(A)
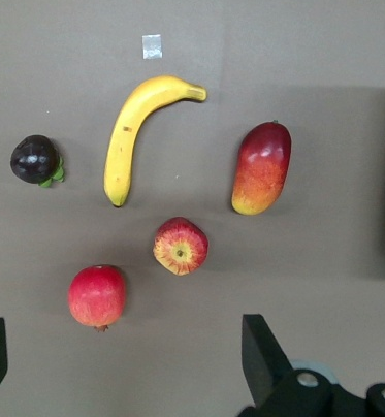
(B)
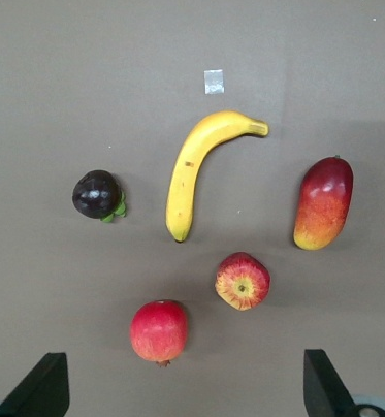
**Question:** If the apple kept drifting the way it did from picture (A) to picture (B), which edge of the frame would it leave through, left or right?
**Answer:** right

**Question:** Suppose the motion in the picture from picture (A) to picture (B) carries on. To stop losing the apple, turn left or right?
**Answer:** right

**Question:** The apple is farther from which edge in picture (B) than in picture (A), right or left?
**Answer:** left

